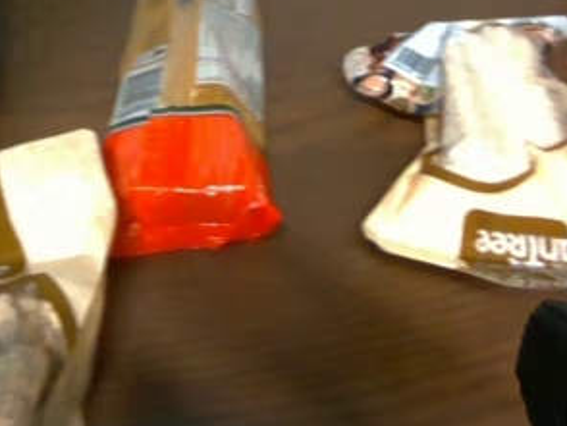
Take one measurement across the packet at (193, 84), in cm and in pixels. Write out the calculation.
Actual size ≈ 7.8 cm
Edges: (119, 91), (261, 79)
Size in pixels = sqrt((261 - 119)^2 + (91 - 79)^2) = 143 px
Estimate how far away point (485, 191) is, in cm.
28.0
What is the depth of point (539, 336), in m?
0.09
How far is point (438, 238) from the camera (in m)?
0.27
